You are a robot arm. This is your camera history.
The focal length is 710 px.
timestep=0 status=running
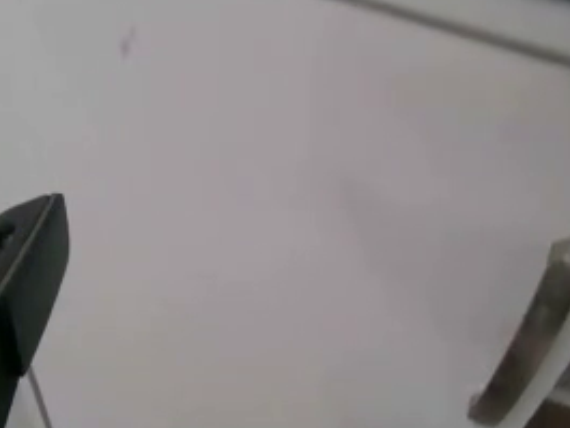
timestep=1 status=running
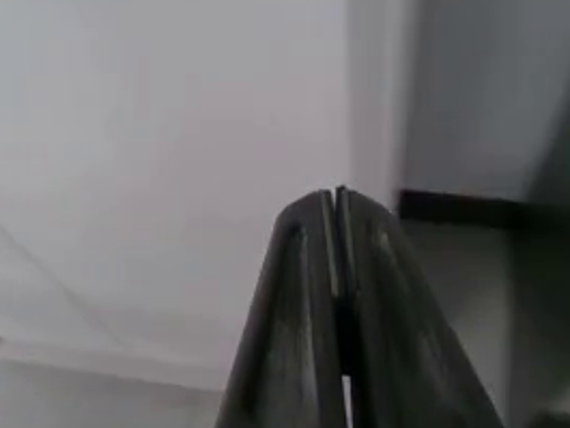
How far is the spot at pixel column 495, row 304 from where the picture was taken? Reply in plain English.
It's about 102.4 centimetres away.

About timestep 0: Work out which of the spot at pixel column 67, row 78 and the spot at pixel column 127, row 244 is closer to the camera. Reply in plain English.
The spot at pixel column 67, row 78, it seems.

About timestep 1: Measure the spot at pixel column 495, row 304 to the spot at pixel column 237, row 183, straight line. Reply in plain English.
Roughly 64.2 centimetres.

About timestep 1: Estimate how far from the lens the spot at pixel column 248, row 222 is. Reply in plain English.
I'd estimate 55.9 centimetres.

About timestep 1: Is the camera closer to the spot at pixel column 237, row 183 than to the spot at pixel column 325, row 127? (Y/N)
N.

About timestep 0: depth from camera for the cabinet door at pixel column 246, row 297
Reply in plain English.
Roughly 32.1 centimetres from the viewpoint.

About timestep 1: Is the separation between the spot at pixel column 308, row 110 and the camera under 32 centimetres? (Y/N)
N.

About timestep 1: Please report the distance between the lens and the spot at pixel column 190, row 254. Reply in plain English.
It's roughly 63.9 centimetres from the lens.

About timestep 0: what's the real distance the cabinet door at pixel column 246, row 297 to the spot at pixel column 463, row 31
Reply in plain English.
That's roughly 16.3 centimetres.

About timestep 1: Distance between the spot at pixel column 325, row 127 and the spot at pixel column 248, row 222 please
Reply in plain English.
About 16.5 centimetres.

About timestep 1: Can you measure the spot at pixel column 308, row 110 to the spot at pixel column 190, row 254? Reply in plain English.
~27.4 centimetres

